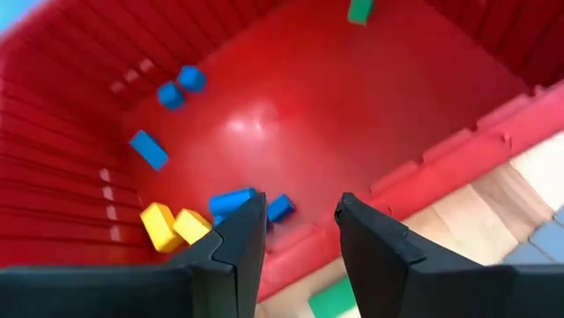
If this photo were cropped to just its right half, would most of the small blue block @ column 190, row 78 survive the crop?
no
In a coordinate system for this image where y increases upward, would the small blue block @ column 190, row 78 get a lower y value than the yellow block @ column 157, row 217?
no
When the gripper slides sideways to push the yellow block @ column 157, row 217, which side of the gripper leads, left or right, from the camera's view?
left
